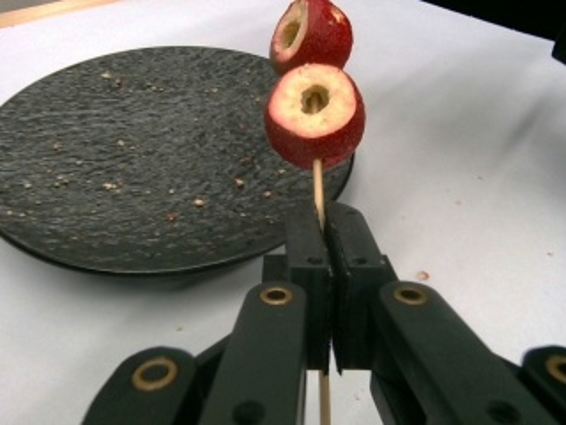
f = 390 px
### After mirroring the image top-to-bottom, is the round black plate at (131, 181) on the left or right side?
left

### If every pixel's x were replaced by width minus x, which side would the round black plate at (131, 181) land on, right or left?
right

